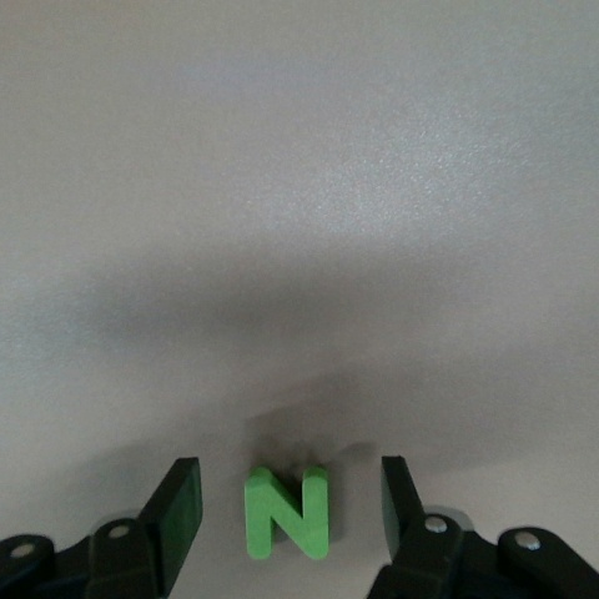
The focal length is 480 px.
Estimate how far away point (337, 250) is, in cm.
16.3
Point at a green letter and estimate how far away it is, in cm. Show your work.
Position in the image: (271, 506)
Opposite edges: (246, 512), (327, 512)
Size in the image = 327 - 246 = 81 px
Real size ≈ 2.8 cm
Depth = focal length × real size / size in the image = 480 × 2.8 / 81 = 16.6 cm
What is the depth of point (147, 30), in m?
0.156
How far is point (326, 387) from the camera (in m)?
0.168
